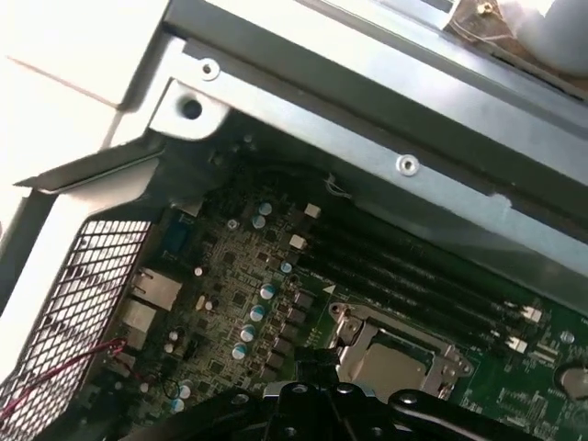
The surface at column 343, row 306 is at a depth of 23 centimetres.
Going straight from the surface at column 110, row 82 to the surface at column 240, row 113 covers 3 centimetres.
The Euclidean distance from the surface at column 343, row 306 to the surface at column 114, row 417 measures 16 centimetres.
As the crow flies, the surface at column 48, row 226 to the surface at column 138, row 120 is 4 centimetres.
